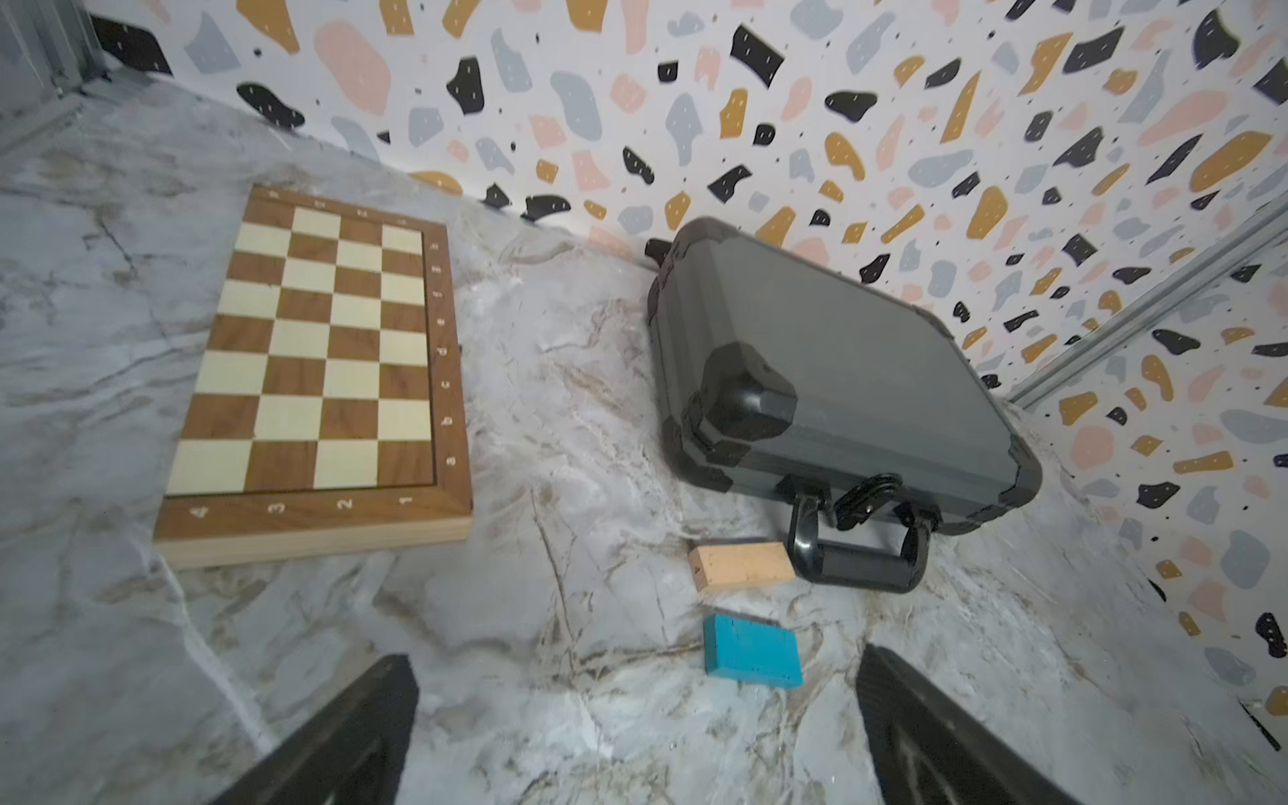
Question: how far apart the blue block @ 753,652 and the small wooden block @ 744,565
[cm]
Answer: Best guess: 5.1 cm.

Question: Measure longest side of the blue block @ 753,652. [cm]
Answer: Maybe 6.2 cm.

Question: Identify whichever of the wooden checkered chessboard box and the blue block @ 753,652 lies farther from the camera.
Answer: That would be the blue block.

